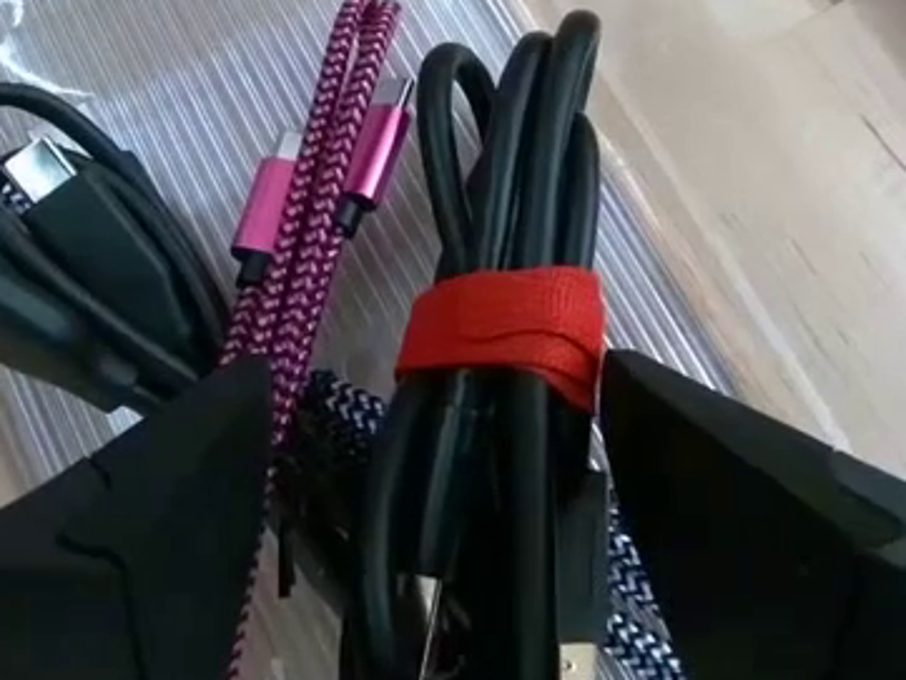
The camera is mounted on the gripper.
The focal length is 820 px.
How big is the gap between the gripper tips and the red strap located at [515, 319]? 12 millimetres.
